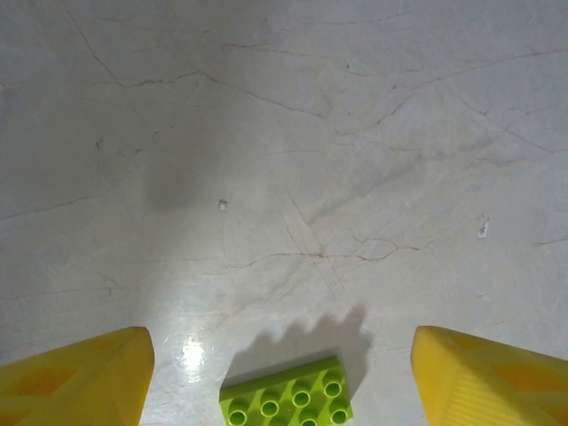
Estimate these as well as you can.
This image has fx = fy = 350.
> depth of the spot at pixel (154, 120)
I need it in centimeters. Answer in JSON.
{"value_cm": 15.6}
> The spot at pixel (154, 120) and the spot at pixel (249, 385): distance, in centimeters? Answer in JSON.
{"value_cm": 13.7}
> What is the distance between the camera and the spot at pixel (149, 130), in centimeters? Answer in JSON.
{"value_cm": 15.6}
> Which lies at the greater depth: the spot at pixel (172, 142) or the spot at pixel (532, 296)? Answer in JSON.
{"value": "spot at pixel (532, 296)"}
